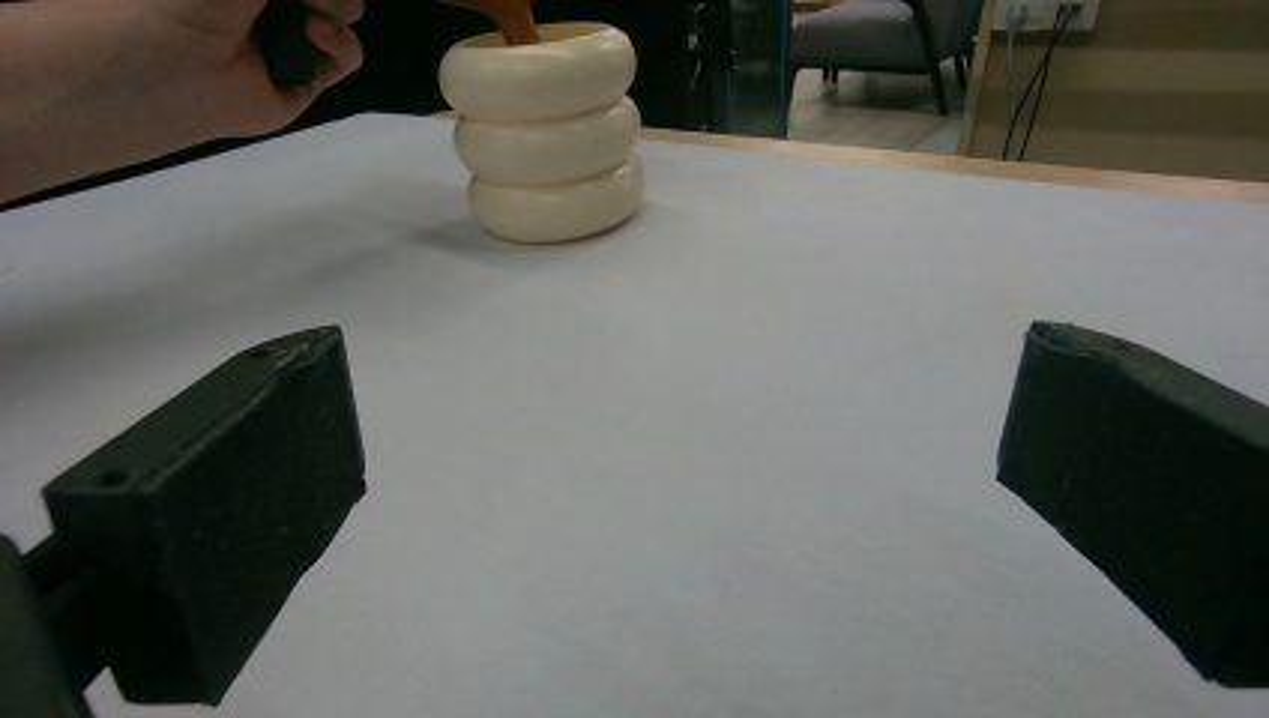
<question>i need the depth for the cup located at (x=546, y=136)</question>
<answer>Somewhere near 32.2 centimetres.</answer>
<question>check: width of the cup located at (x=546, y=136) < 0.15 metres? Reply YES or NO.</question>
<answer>YES</answer>
